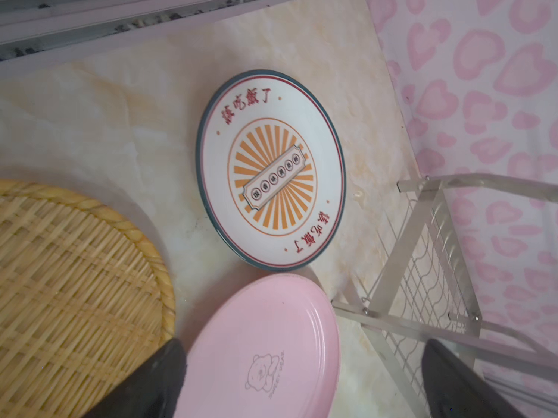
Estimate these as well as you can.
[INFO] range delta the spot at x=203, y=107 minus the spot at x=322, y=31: -11 cm.
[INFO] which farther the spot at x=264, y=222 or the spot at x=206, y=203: The spot at x=264, y=222.
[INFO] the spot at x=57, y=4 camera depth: 20 cm.
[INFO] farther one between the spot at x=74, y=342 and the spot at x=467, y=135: The spot at x=467, y=135.
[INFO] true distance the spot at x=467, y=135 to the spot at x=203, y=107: 50 cm.
